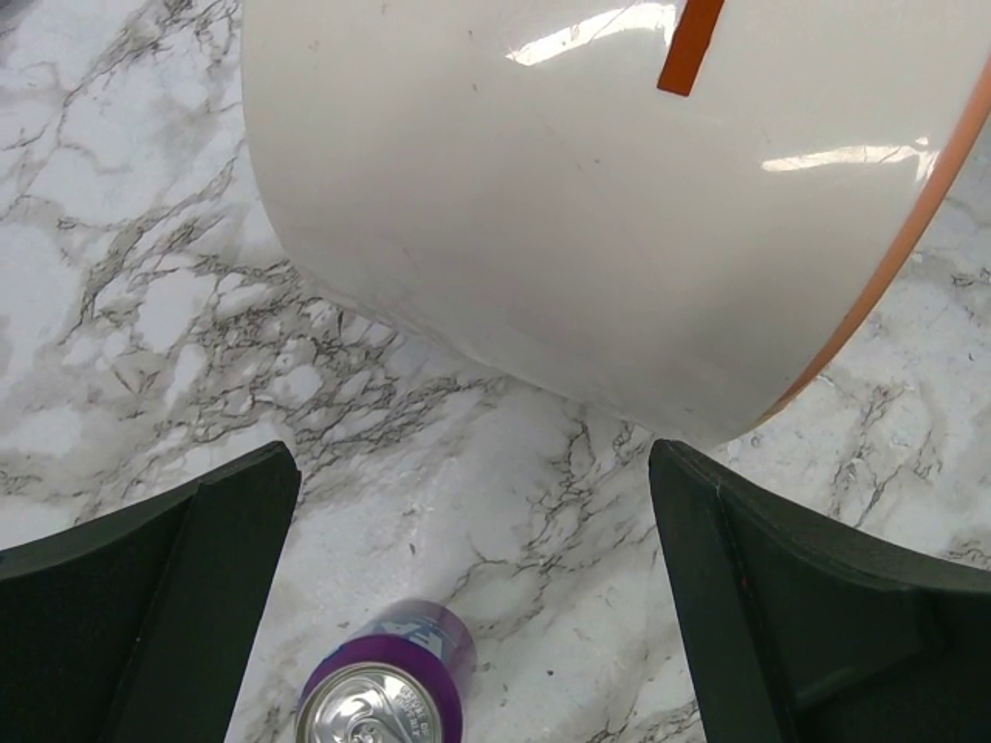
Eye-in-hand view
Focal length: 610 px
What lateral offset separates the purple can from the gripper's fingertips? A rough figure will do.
Left: 33 millimeters.
